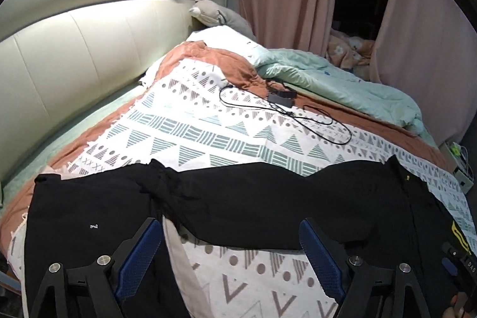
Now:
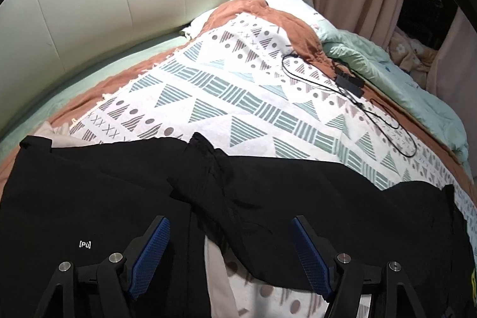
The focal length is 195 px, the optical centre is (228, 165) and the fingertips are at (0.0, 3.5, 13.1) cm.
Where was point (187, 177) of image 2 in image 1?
[146, 181]
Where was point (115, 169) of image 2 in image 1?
[106, 185]
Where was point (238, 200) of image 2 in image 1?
[183, 195]
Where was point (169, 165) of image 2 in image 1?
[137, 178]
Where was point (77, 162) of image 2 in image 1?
[82, 184]
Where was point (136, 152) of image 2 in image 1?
[118, 174]
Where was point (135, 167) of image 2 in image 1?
[118, 182]
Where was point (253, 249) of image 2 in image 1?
[195, 223]
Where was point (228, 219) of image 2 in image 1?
[175, 205]
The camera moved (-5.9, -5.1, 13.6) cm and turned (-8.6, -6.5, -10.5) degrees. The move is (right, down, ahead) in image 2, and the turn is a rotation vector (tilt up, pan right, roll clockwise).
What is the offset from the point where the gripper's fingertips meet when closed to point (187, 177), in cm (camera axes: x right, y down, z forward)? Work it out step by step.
In image 1: (146, 181)
Lens distortion: small
Without the rotation = (146, 181) rotated by (8.6, 6.5, 10.5) degrees = (172, 139)
Parallax in y = 139 − 177 = -38 px
Pixels from centre = 139 − 165 = -26 px
Depth = (focal length × move down − pixels from centre × move ahead) / parallax = (195 × (-5.1) − (-26) × 13.6) / (-38) = (-994.5 − (-353.6)) / (-38) = -640.9 / (-38) = 16.9 cm
Right of the camera = (x − centre x) × depth / focal length = (187 − 228) × 16.9 / 195 = -3.6 cm
Down from the camera = (y − centre y) × depth / focal length = (177 − 165) × 16.9 / 195 = 1.0 cm
From the fingertips = (right, down, depth) − fingertips = (-3.6, 1.0, 16.9) − (0.0, 3.5, 13.1) = (-3.6, -2.5, 3.8) cm
If I closed now, would that point be between the fingertips? no
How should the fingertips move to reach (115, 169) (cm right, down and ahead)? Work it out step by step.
In image 1: (106, 185)
Lens distortion: significant, but it mostly cancels in the depth
Without the rotation = (106, 185) rotated by (8.6, 6.5, 10.5) degrees = (135, 136)
Parallax in y = 136 − 169 = -33 px
Pixels from centre = 136 − 165 = -29 px
Depth = (focal length × move down − pixels from centre × move ahead) / parallax = (195 × (-5.1) − (-29) × 13.6) / (-33) = (-994.5 − (-394.4)) / (-33) = -600.1 / (-33) = 18.2 cm
Right of the camera ≈ -12.1 cm
Down from the camera ≈ 0.4 cm
From the fingertips = (right, down, depth) − fingertips = (-12.1, 0.4, 18.2) − (0.0, 3.5, 13.1) = (-12.1, -3.1, 5.1) cm
If I closed now, would that point be between the fingertips? no
